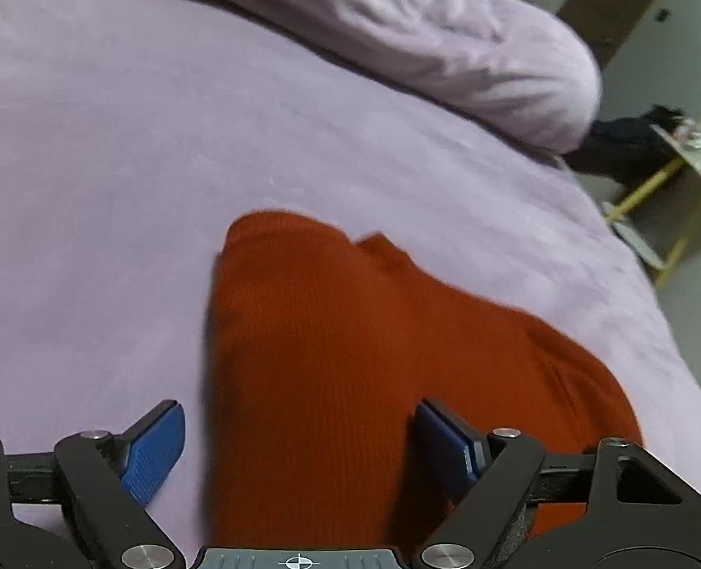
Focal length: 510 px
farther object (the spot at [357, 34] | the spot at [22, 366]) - the spot at [357, 34]
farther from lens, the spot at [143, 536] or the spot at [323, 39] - the spot at [323, 39]
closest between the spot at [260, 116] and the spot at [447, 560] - the spot at [447, 560]
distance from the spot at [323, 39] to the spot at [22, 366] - 21.9 in
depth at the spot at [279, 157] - 13.4 in
